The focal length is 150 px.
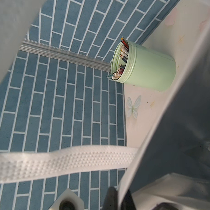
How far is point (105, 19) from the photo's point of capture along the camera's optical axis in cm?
56.6

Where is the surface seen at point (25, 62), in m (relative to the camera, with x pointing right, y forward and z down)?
(-0.330, 0.664, -0.166)

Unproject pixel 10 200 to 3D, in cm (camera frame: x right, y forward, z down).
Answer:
(-29.7, 50.4, 27.9)

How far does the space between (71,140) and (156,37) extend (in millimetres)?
493

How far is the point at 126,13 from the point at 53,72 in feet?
1.250

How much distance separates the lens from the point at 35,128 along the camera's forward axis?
0.597m

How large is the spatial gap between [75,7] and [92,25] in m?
0.090

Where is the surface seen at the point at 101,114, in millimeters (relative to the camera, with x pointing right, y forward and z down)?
(-12, 726, 41)

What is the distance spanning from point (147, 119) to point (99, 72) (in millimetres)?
378

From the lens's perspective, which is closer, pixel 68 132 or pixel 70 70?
pixel 68 132

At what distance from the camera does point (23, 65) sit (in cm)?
65.6

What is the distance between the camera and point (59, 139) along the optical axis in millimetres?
619

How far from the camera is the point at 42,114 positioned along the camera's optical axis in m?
0.624

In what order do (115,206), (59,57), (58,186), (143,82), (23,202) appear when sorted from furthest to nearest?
1. (59,57)
2. (58,186)
3. (23,202)
4. (143,82)
5. (115,206)

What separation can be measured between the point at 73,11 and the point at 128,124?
17.77 inches

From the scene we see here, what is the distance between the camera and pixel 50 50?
2.311ft

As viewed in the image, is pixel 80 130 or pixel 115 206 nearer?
pixel 115 206

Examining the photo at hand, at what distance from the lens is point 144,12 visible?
0.537 metres

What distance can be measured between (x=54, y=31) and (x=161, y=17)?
0.418m

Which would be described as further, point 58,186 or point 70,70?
point 70,70

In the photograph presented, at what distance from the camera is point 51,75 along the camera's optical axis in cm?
69.0

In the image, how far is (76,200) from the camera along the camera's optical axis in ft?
0.587

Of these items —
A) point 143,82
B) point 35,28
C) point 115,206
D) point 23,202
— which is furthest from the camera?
point 35,28
